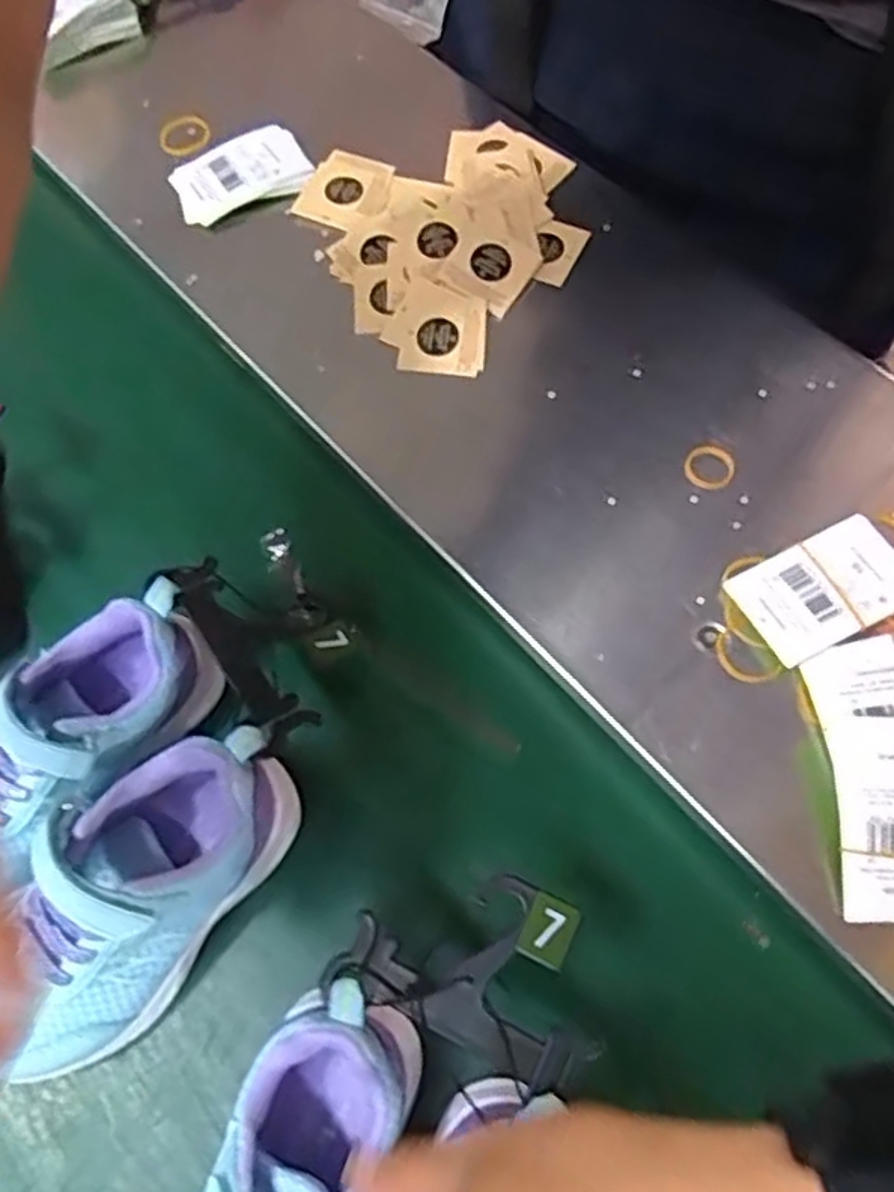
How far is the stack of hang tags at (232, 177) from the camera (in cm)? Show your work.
Edge pixels: (178, 201), (303, 151)
Actual size parallel to the image plane ≈ 8.2 cm
Size in the image = sqrt((303 - 178)^2 + (201 - 151)^2) = 135 px
Focal length ≈ 840 px
Distance = focal length * actual size / size in the image = 840 * 8.2 / 135 = 51.0 cm
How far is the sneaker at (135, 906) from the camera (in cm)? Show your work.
Edge pixels: (267, 729), (4, 1070)
Actual size parallel to the image plane ≈ 17.9 cm
Size in the image = sqrt((267 - 4)^2 + (1070 - 729)^2) = 431 px
Distance = focal length * actual size / size in the image = 840 * 17.9 / 431 = 34.9 cm
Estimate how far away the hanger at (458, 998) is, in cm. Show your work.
Edge pixels: (358, 930), (600, 1053)
Actual size parallel to the image plane ≈ 10.2 cm
Size in the image = sqrt((600 - 358)^2 + (1053 - 930)^2) = 271 px
Distance = focal length * actual size / size in the image = 840 * 10.2 / 271 = 31.6 cm
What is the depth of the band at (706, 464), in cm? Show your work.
Edge pixels: (682, 467), (736, 467)
Actual size parallel to the image plane ≈ 2.7 cm
Size in the image = 736 - 682 = 54 px
Distance = focal length * actual size / size in the image = 840 * 2.7 / 54 = 42.0 cm
